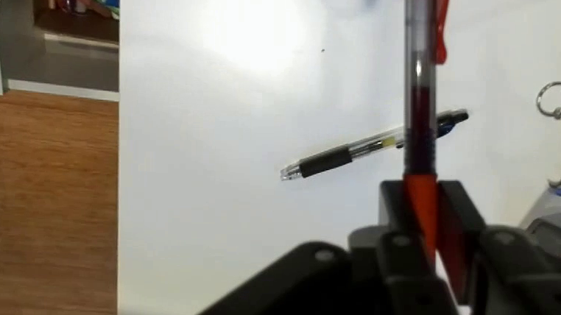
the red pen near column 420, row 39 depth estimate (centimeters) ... 15.9
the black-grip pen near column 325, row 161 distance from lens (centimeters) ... 39.8
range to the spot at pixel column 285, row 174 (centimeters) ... 41.2
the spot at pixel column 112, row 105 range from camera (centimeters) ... 119.9
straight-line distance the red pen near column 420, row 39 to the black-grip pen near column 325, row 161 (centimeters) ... 24.2
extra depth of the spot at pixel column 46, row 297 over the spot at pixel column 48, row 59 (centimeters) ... 73.4
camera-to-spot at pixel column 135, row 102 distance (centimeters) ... 38.8
